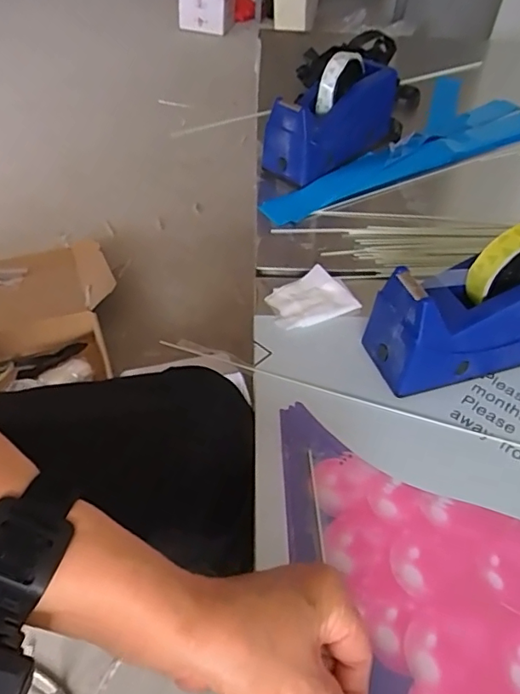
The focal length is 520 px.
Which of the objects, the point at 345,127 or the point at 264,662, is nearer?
the point at 264,662

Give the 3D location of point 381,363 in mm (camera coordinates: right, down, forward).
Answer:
(104, 14, 440)

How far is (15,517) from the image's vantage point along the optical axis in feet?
0.735

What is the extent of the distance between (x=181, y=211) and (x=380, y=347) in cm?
110.4

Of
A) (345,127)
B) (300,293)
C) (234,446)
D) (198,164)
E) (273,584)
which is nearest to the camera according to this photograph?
(273,584)

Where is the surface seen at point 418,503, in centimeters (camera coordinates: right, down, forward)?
(11.3, 11.2, 37.1)

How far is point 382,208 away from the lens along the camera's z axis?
60.9 cm

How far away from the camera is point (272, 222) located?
0.603 m

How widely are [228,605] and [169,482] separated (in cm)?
15.5

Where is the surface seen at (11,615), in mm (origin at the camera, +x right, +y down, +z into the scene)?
(-105, 113, 226)

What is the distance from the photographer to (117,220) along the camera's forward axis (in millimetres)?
1373

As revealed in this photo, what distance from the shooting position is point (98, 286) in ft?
3.579

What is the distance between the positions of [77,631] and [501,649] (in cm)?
24.1

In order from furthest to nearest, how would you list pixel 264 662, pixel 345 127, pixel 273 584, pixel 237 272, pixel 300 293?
pixel 237 272 → pixel 345 127 → pixel 300 293 → pixel 273 584 → pixel 264 662

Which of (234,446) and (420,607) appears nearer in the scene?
(420,607)

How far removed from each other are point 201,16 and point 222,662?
106.44 inches

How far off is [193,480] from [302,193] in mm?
387

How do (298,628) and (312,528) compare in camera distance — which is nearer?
(298,628)

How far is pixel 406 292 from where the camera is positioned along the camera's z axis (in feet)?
1.268

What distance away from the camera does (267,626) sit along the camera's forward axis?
0.241 metres

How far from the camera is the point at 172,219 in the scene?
54.51 inches

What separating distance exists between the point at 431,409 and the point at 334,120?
0.401 meters

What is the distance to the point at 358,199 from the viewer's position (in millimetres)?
618
